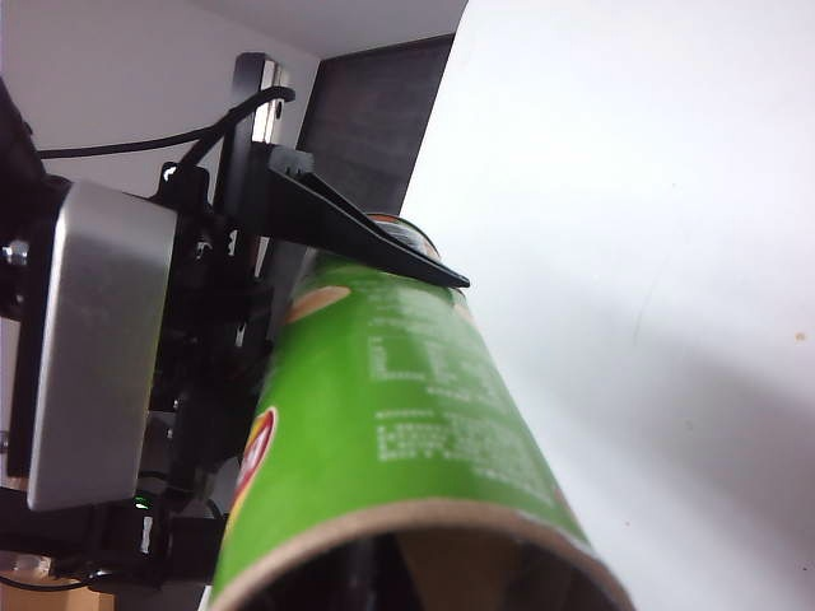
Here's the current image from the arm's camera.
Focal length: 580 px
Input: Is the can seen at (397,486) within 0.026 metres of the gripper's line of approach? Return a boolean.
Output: true
